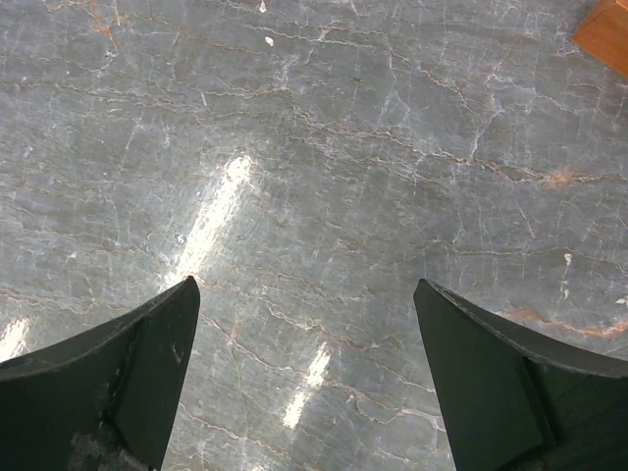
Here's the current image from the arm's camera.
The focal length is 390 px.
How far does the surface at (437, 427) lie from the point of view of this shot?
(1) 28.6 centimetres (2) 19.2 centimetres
(1)
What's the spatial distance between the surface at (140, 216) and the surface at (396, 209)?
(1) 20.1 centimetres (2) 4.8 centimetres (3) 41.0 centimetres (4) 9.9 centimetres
(1)
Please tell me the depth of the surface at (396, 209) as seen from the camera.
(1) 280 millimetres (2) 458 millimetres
(1)
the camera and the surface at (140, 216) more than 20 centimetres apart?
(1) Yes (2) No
(1)
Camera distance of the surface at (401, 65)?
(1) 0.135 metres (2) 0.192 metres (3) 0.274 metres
(3)
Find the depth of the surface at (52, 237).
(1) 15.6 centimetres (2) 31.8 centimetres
(2)
